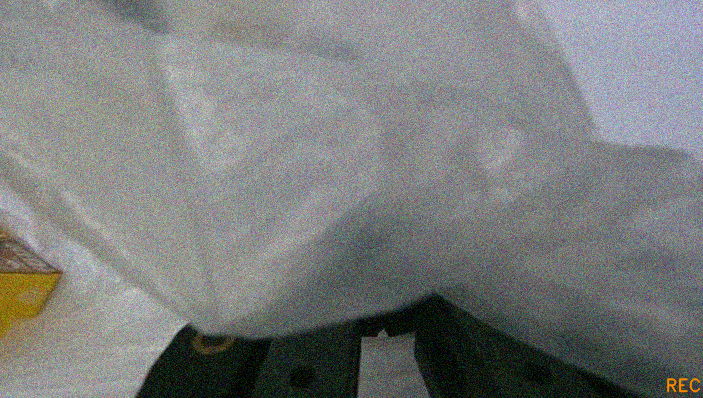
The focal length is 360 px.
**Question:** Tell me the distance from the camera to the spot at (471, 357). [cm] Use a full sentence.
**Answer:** Measured from the camera, the spot at (471, 357) is 5.2cm away.

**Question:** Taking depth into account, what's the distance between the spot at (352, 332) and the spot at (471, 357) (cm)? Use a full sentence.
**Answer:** The segment joining the spot at (352, 332) and the spot at (471, 357) has a length of 1.8cm.

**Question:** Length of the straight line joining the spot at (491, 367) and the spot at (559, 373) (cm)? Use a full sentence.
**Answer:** The spot at (559, 373) lies at a distance from the spot at (491, 367) of about 0.9cm.

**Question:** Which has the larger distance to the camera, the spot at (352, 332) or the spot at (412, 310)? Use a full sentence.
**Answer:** Given the spot at (352, 332) and the spot at (412, 310), the farther one from the lens is the spot at (412, 310).

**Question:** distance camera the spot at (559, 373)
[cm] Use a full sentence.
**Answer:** The spot at (559, 373) lies at roughly 4.9cm from the camera.

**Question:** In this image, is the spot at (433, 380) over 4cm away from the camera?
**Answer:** yep

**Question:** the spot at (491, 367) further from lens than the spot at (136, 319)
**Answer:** nope

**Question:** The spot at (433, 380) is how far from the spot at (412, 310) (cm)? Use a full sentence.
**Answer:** The direct distance between the spot at (412, 310) and the spot at (433, 380) works out to 1.5cm.

